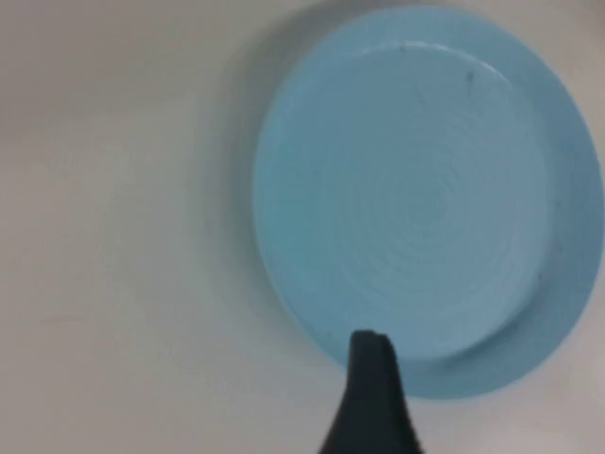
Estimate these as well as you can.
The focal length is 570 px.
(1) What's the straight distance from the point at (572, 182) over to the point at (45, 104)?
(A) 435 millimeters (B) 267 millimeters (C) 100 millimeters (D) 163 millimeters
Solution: B
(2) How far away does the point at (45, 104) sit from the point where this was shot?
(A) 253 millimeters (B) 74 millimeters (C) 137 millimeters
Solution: A
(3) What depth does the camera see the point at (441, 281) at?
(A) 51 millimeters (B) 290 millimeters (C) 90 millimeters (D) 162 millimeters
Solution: B
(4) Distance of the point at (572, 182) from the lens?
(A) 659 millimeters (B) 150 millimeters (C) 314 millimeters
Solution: C
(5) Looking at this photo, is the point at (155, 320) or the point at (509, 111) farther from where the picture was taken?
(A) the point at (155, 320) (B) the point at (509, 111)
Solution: B
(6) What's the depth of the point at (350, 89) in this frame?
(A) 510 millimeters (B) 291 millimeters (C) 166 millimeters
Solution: B
